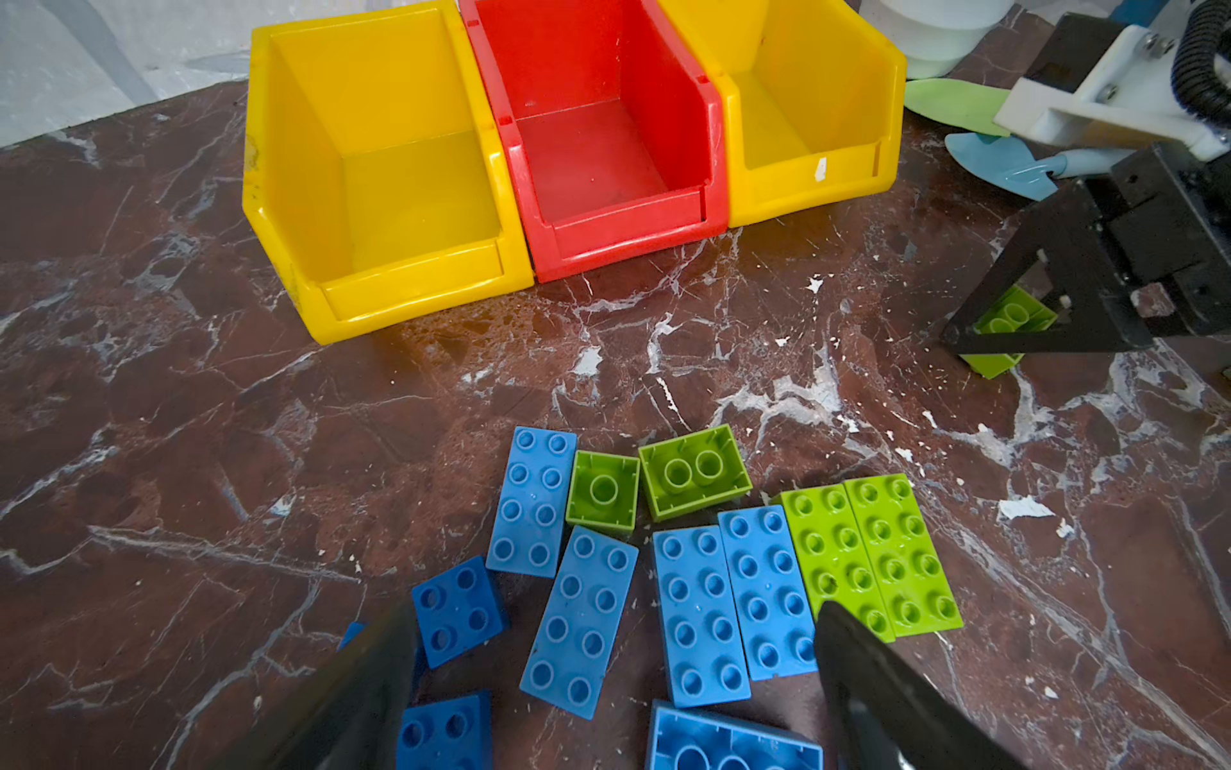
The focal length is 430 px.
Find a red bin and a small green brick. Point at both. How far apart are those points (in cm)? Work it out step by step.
Red bin: at (600, 92), depth ≈ 34.4 cm
Small green brick: at (831, 554), depth ≈ 19.8 cm
Difference in the image plane ≈ 30.9 cm
Depth difference = 34.4 - 19.8 = 14.6 cm
Straight-line distance = sqrt(difference in the image plane^2 + depth difference^2) = sqrt(30.9^2 + 14.6^2) = 34.2 cm
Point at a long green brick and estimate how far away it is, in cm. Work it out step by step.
Pixel: (921, 602)
Edges: (872, 565), (933, 544)
Span in the image = sqrt((933 - 872)^2 + (565 - 544)^2) = 65 px
True span ≈ 3.1 cm
Distance = focal length * true span / span in the image = 430 * 3.1 / 65 = 20.5 cm
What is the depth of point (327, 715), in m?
0.07
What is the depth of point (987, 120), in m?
0.34
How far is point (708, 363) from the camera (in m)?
0.26
